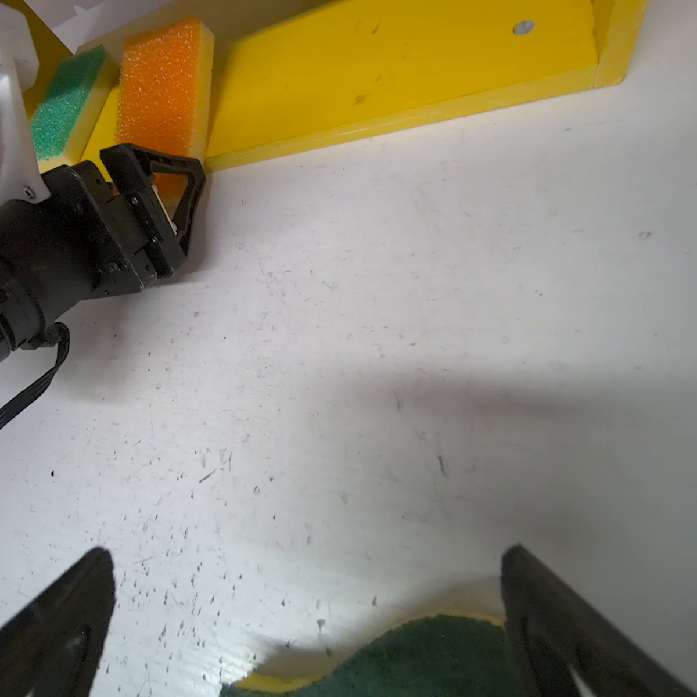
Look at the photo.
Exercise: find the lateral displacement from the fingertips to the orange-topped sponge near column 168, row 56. Left by 9.8 cm
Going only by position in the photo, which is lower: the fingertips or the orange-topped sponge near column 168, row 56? The fingertips
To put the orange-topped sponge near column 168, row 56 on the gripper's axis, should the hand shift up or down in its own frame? Up
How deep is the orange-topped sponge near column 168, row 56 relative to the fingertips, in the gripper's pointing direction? 27.9 cm
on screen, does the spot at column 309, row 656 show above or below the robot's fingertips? Below
